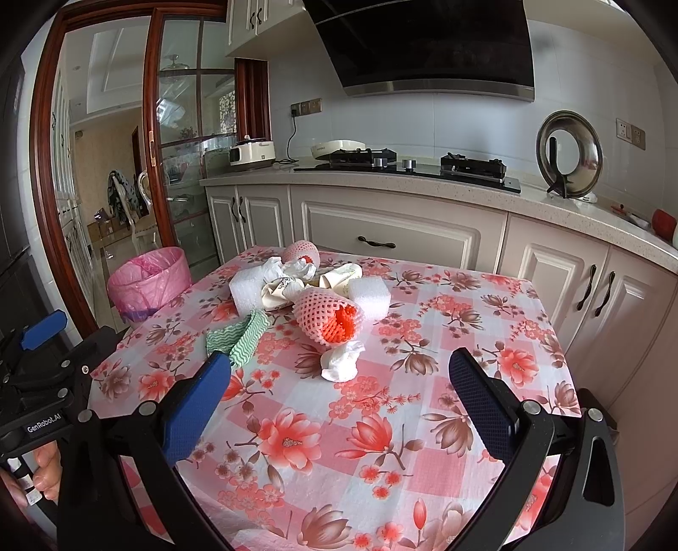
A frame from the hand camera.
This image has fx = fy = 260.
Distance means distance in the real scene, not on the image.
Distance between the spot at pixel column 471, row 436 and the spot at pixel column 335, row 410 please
16.9 cm

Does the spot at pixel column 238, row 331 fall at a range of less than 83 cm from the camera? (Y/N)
Y

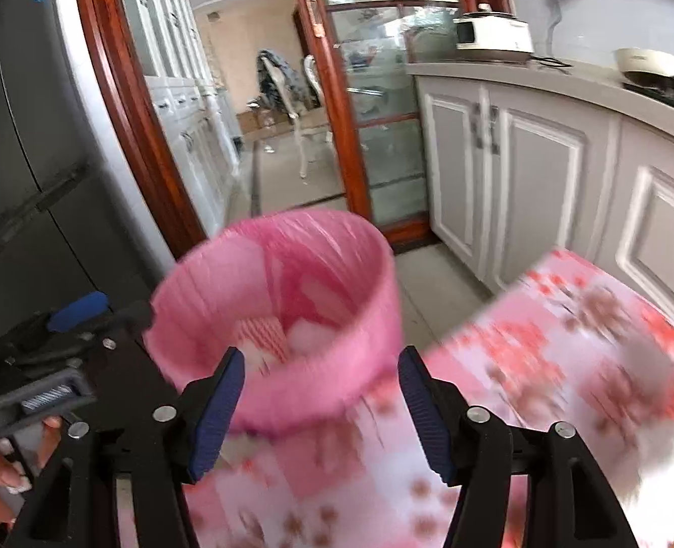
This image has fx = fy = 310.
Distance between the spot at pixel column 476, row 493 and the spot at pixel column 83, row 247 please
96.3 cm

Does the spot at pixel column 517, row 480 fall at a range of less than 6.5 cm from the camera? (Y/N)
N

